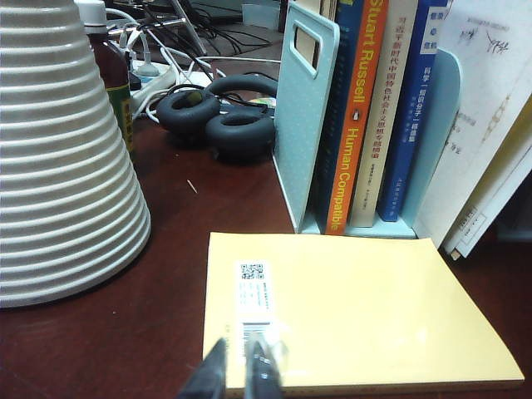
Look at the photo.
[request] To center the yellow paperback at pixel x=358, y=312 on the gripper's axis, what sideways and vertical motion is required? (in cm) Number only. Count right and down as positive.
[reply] +6.6, +11.1
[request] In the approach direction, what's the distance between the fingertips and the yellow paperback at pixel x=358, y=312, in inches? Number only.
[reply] 4.8
